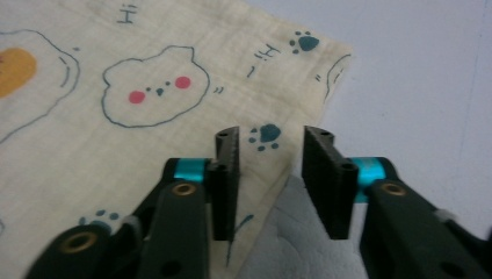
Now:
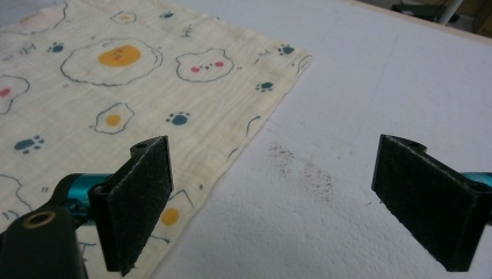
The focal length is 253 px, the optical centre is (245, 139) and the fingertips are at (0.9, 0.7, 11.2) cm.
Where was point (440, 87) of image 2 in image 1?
out of view
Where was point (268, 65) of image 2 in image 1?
[273, 81]
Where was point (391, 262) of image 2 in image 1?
out of view
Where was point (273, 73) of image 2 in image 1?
[282, 100]
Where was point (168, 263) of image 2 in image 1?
out of view
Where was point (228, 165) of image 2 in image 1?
out of view
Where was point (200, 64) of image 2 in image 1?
[147, 84]
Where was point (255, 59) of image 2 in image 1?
[249, 67]
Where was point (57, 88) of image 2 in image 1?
out of view
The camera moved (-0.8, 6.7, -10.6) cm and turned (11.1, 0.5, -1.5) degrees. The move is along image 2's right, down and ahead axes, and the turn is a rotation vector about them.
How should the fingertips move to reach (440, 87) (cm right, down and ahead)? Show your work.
In image 1: out of view, so can't triangulate
Estimated depth ≈ 23.9 cm
Right of the camera ≈ 18.6 cm
Down from the camera ≈ -4.9 cm
From the fingertips = (right, down, depth) − fingertips = (18.6, -4.9, 23.9) − (0.9, 0.7, 11.2) = (17.7, -5.6, 12.7) cm
Between the fingers? no
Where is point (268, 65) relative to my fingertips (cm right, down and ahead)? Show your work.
In image 1: (273, 81)
Lens distortion: small
With the camera's turn undone = (273, 81) rotated by (-11.1, -0.5, 1.5) degrees = (271, 132)
Parallax in y = 132 − 65 = 67 px
Pixels from centre = 132 − 139 = -7 px
Depth = (focal length × move down − pixels from centre × move ahead) ÷ parallax = (253 × 6.7 − (-7) × (-10.6)) ÷ 67 = (1695.1 − 74.2) ÷ 67 = 1620.9 ÷ 67 = 24.2 cm
Right of the camera = (x − centre x) × depth ÷ focal length = (268 − 245) × 24.2 ÷ 253 = 2.2 cm
Down from the camera = (y − centre y) × depth ÷ focal length = (65 − 139) × 24.2 ÷ 253 = -7.1 cm
From the fingertips = (right, down, depth) − fingertips = (2.2, -7.1, 24.2) − (0.9, 0.7, 11.2) = (1.3, -7.8, 13.0) cm
Between the fingers? no
